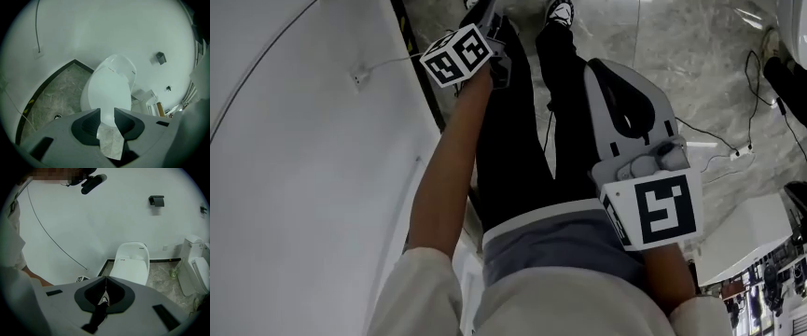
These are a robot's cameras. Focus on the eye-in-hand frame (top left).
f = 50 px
pixel (x=112, y=55) or pixel (x=137, y=68) nearer camera ... pixel (x=112, y=55)
camera range to the white toilet at (x=106, y=88) (inches) ... 12.3
pixel (x=81, y=71) depth estimate (inches) ... 32.4
